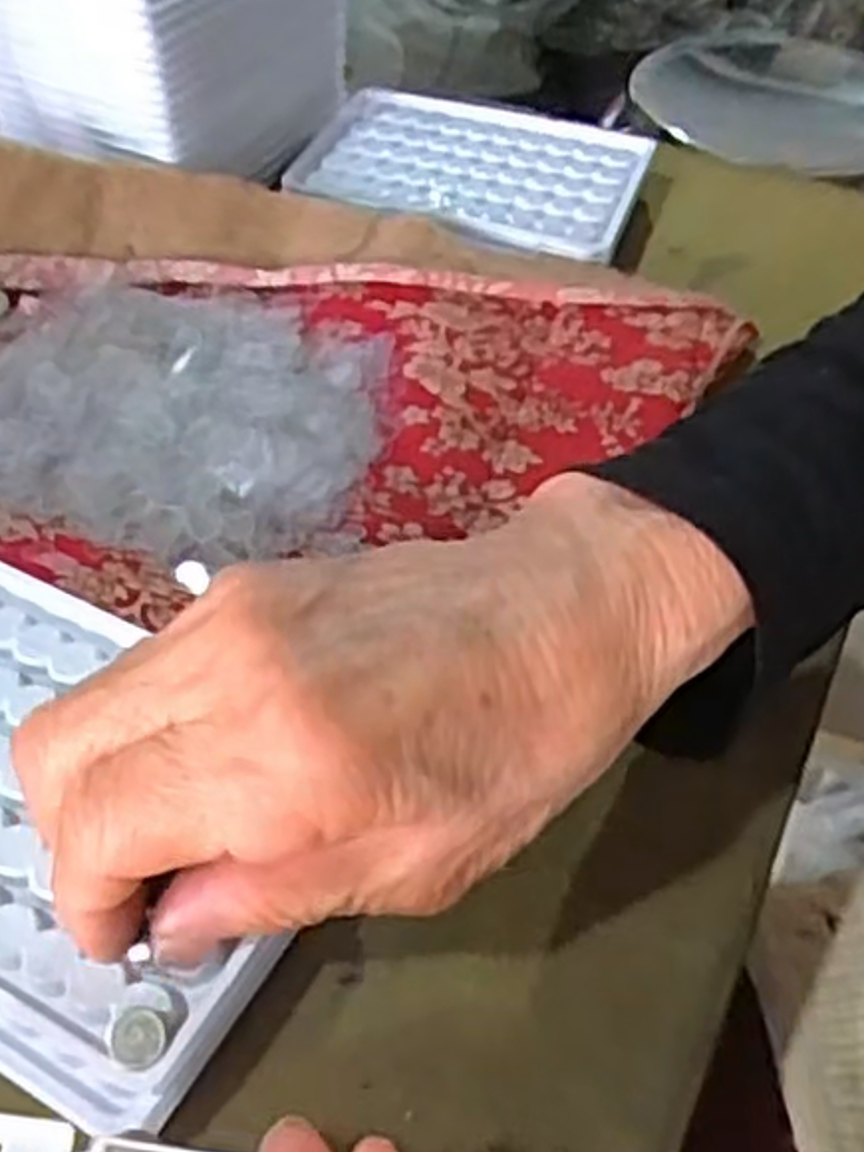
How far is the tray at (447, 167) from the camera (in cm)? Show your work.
Opposite edges: (310, 143), (633, 208)
True size ≈ 13.4 cm
Size in pixels = sqrt((633 - 310)^2 + (208 - 143)^2) = 329 px
Focal length ≈ 1250 px
Depth = focal length * true size / size in pixels = 1250 * 13.4 / 329 = 50.9 cm
